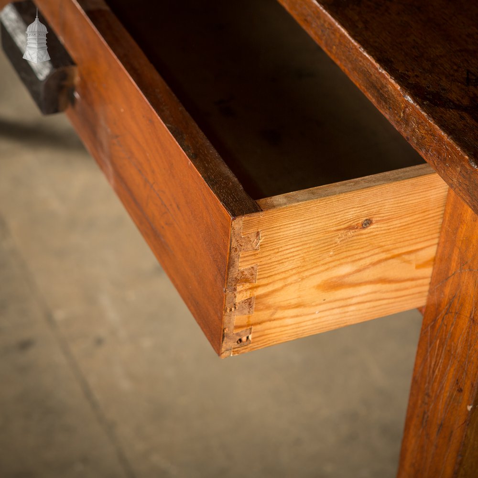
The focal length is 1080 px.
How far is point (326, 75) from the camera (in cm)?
111.7
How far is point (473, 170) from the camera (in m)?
0.72
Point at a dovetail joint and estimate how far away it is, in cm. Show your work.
Position in the image: (232, 288)
Edges: (230, 354), (241, 218)
Size in the image = √((241 - 230)² + (354 - 218)²) = 136 px
True size ≈ 10.5 cm
Distance from the camera = focal length · true size / size in the image = 1080 · 10.5 / 136 = 83.4 cm
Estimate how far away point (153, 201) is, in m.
0.94
